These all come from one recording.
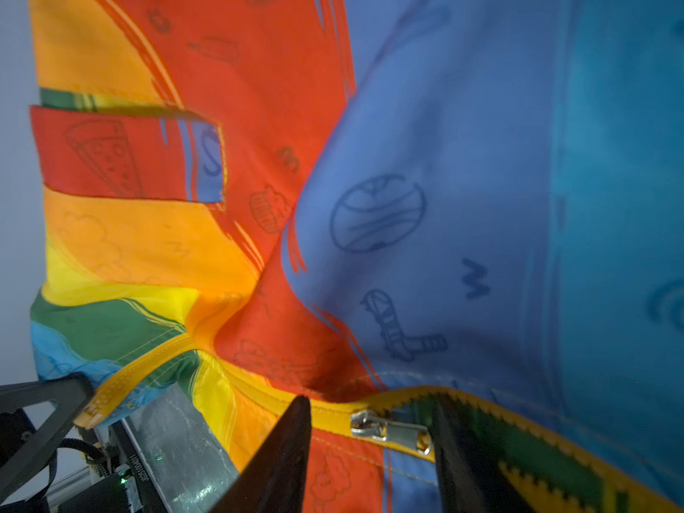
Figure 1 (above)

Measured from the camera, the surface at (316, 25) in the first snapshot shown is 6.7 centimeters away.
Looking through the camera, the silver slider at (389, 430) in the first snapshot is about 9.4 centimeters away.
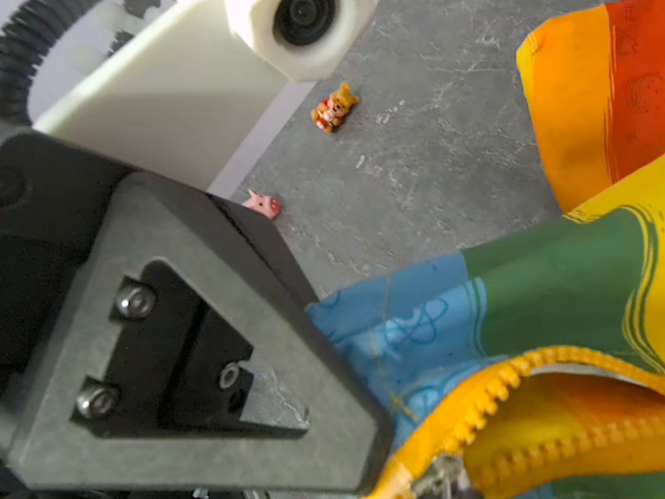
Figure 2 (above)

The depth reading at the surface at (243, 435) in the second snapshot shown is 12.2 centimeters.
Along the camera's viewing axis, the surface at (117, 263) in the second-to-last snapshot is 12.9 centimeters out.
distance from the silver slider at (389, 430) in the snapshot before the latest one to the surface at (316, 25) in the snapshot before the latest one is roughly 11.0 centimeters
